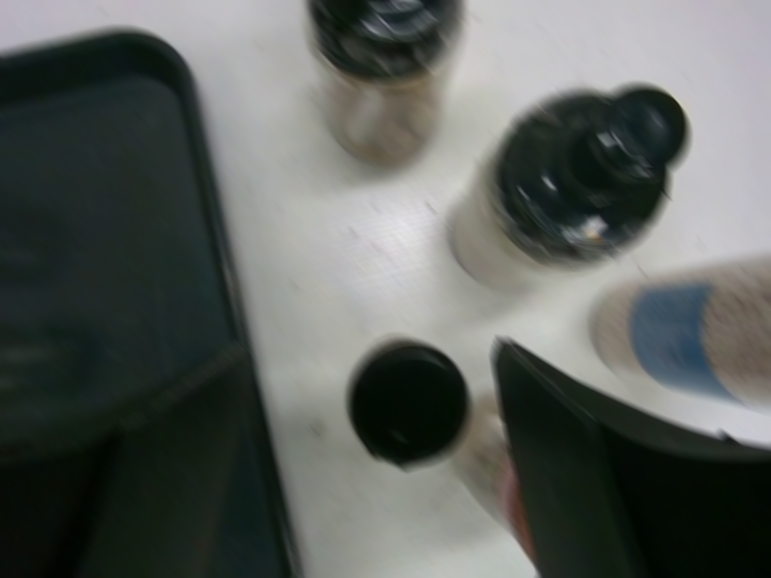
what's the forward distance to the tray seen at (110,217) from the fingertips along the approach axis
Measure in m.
0.123 m.

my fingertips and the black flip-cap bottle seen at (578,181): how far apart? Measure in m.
My estimate: 0.083 m.

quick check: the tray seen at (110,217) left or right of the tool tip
Left, no doubt.

